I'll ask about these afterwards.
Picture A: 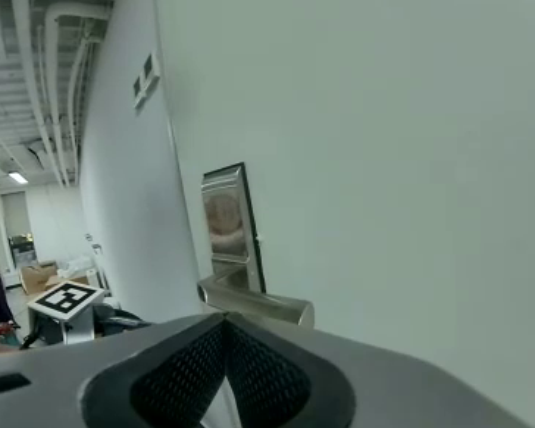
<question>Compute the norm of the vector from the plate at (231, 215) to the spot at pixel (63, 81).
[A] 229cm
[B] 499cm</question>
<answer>A</answer>
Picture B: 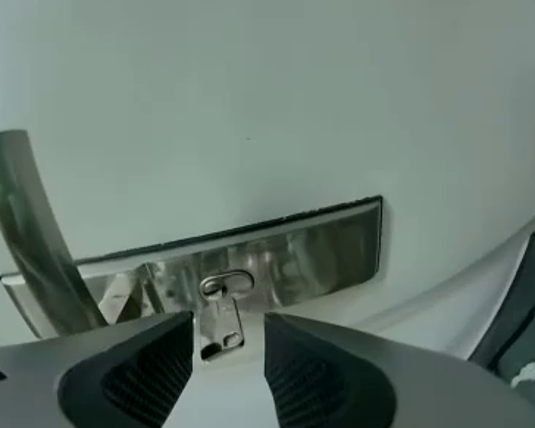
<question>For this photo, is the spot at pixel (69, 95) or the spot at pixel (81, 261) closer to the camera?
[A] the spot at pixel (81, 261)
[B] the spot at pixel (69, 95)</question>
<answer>B</answer>
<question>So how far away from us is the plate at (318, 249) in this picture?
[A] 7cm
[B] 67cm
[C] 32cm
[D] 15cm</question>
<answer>D</answer>
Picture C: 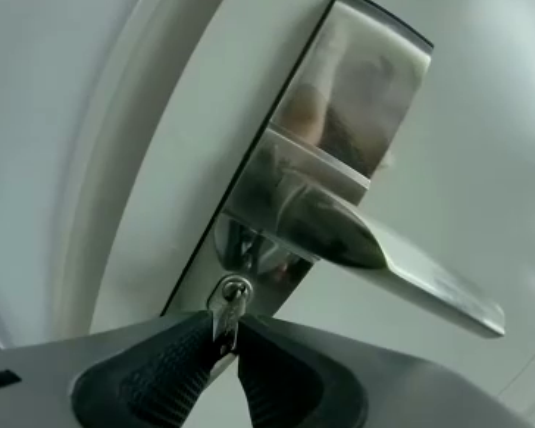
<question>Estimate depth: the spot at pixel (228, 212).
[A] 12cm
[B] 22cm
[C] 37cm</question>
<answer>A</answer>
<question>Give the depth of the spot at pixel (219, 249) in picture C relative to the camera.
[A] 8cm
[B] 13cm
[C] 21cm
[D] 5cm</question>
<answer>B</answer>
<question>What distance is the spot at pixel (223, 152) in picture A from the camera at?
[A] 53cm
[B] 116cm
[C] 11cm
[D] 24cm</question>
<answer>D</answer>
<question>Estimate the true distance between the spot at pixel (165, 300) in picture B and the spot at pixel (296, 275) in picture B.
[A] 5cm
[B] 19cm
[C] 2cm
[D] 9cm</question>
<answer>D</answer>
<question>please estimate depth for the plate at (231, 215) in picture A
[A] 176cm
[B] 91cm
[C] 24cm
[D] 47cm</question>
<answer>C</answer>
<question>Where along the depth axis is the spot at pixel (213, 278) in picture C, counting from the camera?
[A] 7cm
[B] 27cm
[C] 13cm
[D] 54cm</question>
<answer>C</answer>
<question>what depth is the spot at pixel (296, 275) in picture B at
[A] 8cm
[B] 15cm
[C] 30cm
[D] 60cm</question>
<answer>B</answer>
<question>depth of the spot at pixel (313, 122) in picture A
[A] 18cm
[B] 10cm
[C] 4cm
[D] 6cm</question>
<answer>A</answer>
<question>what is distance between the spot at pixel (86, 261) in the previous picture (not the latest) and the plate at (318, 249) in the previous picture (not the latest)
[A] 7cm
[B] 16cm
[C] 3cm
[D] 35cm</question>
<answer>B</answer>
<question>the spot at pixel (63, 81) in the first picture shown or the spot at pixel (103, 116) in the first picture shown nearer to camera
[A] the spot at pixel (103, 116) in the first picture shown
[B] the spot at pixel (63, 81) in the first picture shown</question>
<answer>A</answer>
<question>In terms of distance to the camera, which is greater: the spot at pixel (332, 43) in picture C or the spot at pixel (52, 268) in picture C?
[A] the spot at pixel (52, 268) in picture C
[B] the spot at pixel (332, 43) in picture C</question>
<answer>A</answer>
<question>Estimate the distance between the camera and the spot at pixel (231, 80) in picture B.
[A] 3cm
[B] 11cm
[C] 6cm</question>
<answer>B</answer>
